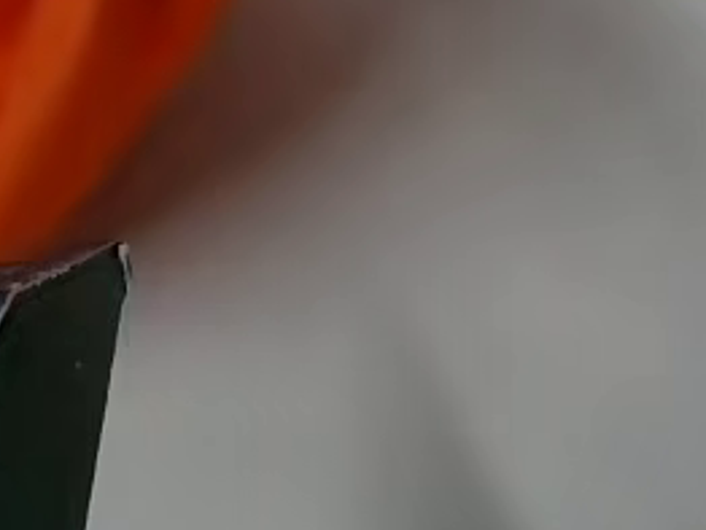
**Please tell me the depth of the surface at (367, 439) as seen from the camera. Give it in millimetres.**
It's 164 millimetres away.

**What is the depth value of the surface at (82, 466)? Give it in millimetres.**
Roughly 86 millimetres from the viewpoint.

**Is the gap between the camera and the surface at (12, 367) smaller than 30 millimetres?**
No.

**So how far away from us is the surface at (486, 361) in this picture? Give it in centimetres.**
16.5 centimetres.

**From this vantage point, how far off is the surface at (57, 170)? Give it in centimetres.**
16.5 centimetres, roughly.

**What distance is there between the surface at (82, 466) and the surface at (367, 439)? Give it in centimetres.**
It's about 8.2 centimetres.

